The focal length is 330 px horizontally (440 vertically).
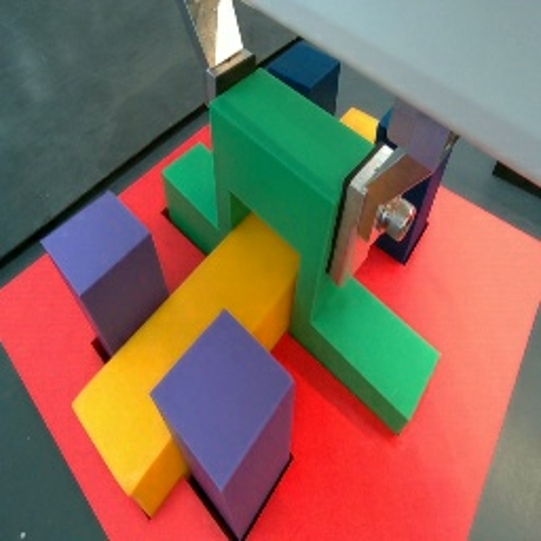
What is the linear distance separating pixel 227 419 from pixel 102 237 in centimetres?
7.3

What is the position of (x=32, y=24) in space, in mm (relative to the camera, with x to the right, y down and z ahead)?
(-197, -159, 280)

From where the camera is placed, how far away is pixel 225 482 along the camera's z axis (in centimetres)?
8.4

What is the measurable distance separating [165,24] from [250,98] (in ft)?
0.886

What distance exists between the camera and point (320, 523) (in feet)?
0.416

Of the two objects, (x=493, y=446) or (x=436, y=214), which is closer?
(x=493, y=446)

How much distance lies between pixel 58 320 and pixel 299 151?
5.61 inches

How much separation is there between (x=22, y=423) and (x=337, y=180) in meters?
0.217

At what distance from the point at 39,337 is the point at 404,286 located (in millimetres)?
193

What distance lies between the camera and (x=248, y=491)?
0.104m

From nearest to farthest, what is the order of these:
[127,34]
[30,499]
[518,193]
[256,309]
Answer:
1. [256,309]
2. [30,499]
3. [518,193]
4. [127,34]

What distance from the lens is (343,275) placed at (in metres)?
0.129

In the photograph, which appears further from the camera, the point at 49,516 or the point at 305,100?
the point at 49,516

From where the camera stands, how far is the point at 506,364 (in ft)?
0.512

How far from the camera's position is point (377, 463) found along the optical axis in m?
0.137

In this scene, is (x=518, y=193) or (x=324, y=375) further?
(x=518, y=193)

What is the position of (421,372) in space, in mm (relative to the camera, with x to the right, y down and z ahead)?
(69, 33, 145)

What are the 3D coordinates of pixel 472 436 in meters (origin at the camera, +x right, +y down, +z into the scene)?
(0.089, 0.053, 0.141)

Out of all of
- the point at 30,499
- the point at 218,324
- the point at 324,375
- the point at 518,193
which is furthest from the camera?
the point at 518,193

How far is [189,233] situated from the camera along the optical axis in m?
0.196

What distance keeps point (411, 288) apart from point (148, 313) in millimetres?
134

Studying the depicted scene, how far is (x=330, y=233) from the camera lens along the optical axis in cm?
12.0

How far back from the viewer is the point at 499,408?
0.146 meters
